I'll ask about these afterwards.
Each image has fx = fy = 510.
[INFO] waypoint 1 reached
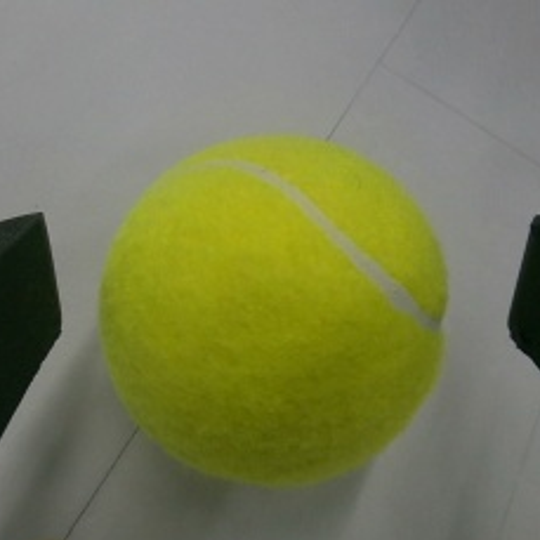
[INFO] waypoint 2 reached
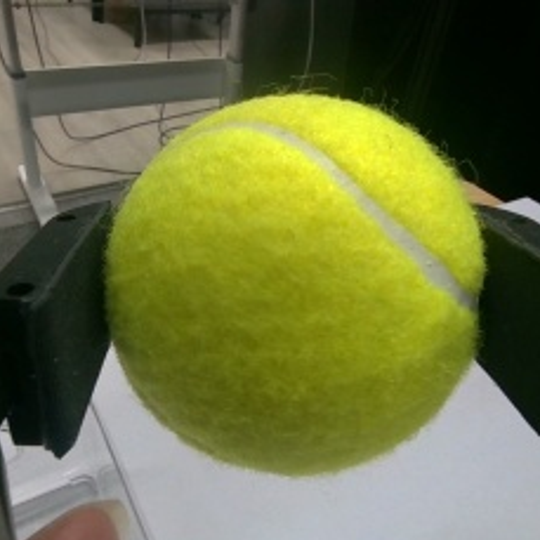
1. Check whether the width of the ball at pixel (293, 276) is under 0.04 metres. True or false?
False
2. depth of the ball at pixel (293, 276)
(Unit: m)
~0.078 metres
